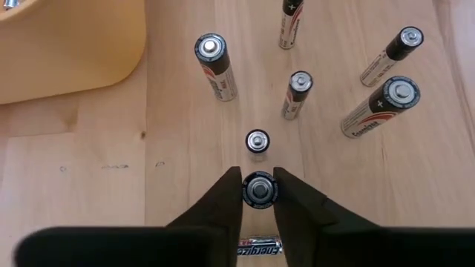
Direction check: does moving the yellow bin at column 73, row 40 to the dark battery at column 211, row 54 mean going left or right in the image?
right
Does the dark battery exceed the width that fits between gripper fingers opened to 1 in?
no
